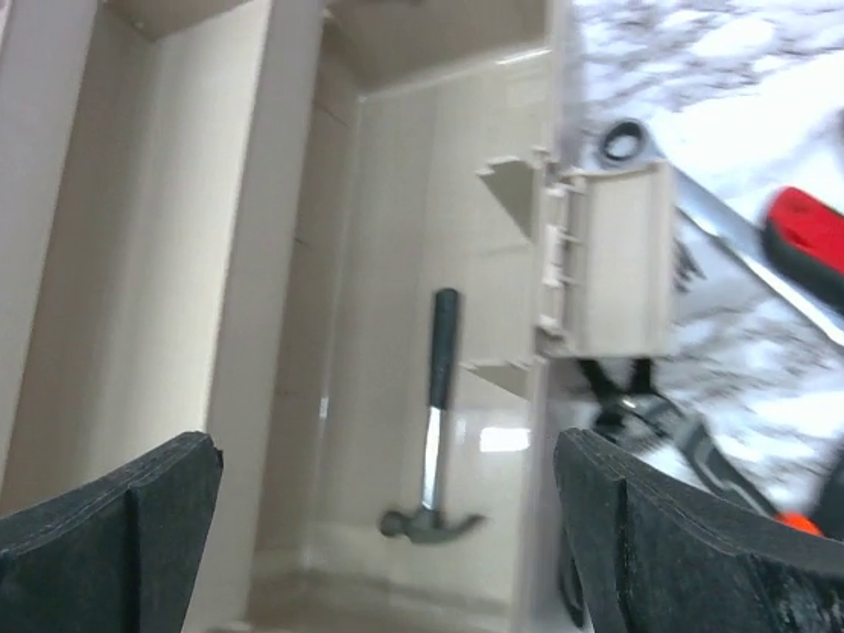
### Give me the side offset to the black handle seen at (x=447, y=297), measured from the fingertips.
0.033 metres to the right

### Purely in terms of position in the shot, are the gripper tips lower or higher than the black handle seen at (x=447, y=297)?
lower

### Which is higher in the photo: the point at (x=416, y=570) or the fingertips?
the fingertips

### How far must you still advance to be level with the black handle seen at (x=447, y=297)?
approx. 0.215 metres

